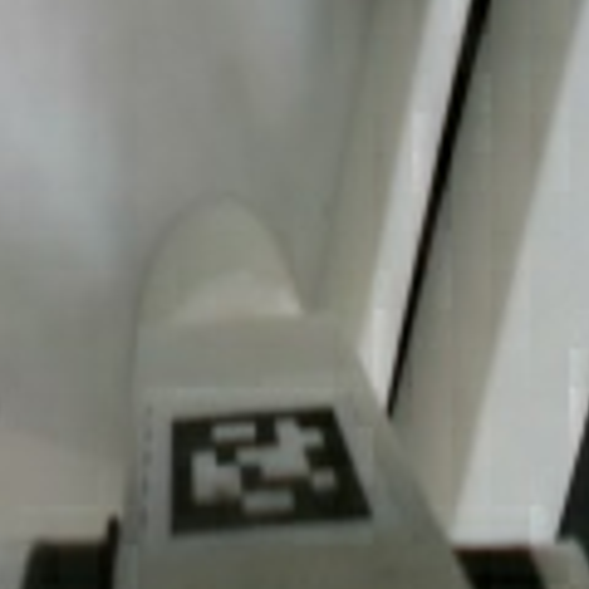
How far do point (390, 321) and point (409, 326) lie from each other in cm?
3.2

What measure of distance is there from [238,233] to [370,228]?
0.089 feet

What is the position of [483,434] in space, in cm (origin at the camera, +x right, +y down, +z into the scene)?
(3.3, 1.4, 14.3)

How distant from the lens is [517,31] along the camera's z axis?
144 millimetres

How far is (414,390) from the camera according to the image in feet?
0.528

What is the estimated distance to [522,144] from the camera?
140 mm

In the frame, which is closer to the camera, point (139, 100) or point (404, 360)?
point (139, 100)

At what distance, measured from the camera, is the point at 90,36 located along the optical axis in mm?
138

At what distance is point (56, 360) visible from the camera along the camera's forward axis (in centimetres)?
14.8

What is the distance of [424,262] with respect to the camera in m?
0.164

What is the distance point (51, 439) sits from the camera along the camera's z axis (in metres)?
0.150

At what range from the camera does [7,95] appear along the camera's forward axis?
0.448 ft

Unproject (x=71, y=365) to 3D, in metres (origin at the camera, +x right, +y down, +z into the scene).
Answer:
(-0.043, 0.008, 0.149)

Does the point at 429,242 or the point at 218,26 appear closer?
the point at 218,26

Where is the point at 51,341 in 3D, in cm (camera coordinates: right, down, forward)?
(-4.7, 0.5, 14.7)

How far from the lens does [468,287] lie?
5.85 inches

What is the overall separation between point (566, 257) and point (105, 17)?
0.085 m

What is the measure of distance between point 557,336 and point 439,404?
23mm

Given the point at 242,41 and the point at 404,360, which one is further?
the point at 404,360

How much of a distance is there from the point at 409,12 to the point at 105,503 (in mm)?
75

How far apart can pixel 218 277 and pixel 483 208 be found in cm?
5.0
